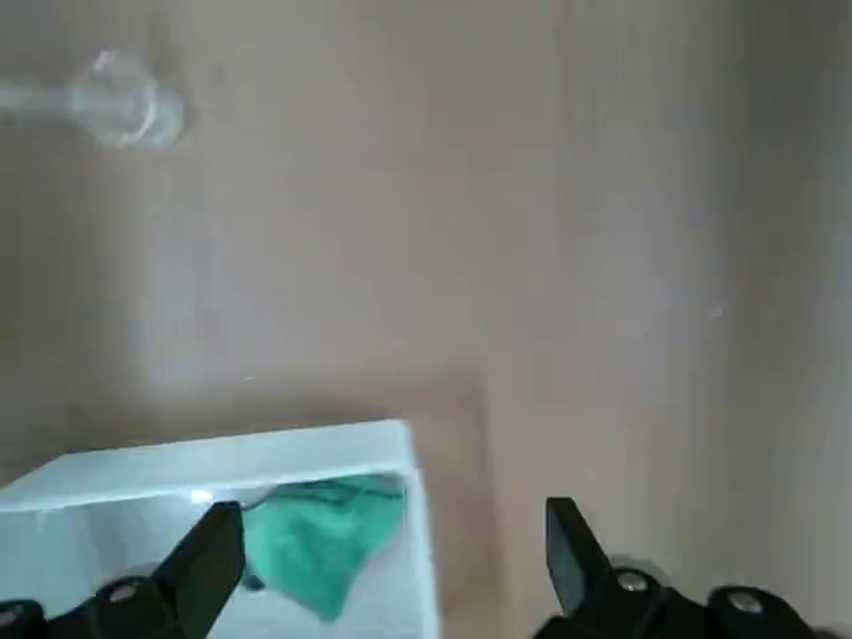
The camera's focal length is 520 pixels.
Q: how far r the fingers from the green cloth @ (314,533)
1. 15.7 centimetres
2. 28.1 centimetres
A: 2.
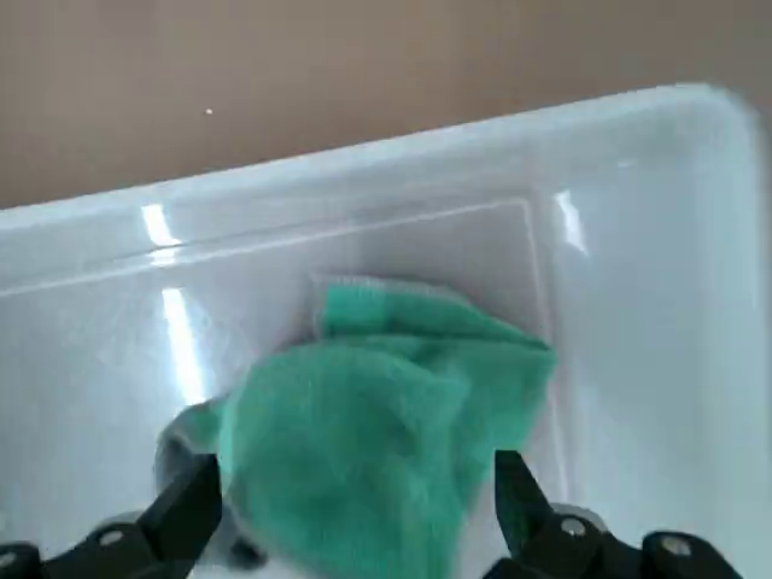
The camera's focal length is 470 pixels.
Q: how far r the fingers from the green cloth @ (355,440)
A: 0.5 centimetres
